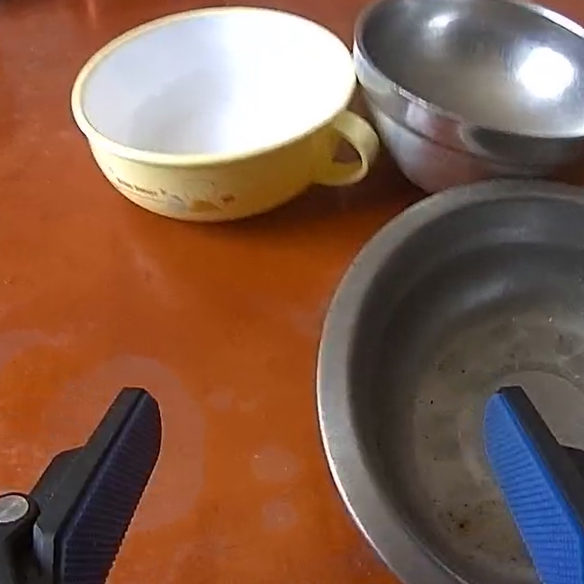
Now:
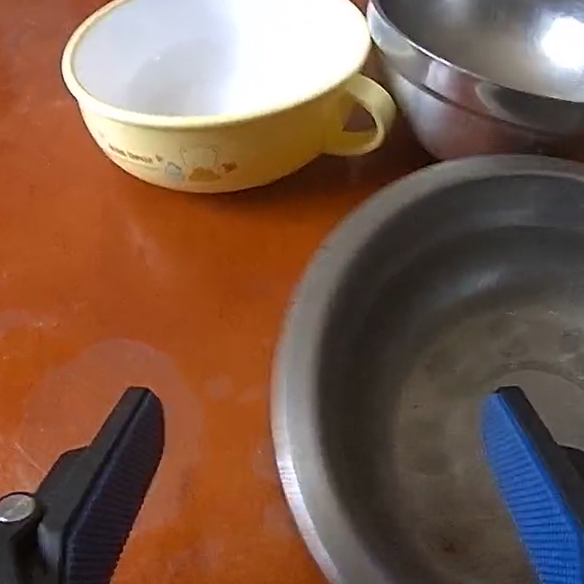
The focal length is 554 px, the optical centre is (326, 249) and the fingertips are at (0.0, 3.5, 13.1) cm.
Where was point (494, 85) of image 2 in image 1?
[468, 124]
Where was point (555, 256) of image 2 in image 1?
[550, 268]
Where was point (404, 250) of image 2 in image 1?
[419, 266]
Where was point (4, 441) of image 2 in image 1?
[24, 449]
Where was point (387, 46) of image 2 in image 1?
[370, 84]
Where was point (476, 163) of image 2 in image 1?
[476, 188]
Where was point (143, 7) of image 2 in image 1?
[144, 45]
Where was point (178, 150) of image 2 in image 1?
[180, 184]
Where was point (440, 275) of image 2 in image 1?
[450, 288]
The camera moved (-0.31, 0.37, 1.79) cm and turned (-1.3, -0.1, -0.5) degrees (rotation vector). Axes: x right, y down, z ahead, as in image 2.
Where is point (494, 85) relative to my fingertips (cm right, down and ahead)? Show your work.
Same point in image 1: (468, 124)
Lens distortion: too large to triangulate
Depth ≈ 15.0 cm
Right of the camera ≈ 4.9 cm
Down from the camera ≈ -4.7 cm
From the fingertips = (right, down, depth) − fingertips = (4.9, -4.7, 15.0) − (0.0, 3.5, 13.1) = (4.9, -8.2, 1.9) cm
Between the fingers? no
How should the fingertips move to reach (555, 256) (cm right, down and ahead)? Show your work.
Same point in image 1: (550, 268)
Lens distortion: too large to triangulate
Depth ≈ 16.4 cm
Right of the camera ≈ 7.2 cm
Down from the camera ≈ 0.2 cm
From the fingertips = (right, down, depth) − fingertips = (7.2, 0.2, 16.4) − (0.0, 3.5, 13.1) = (7.2, -3.3, 3.3) cm
Between the fingers? no
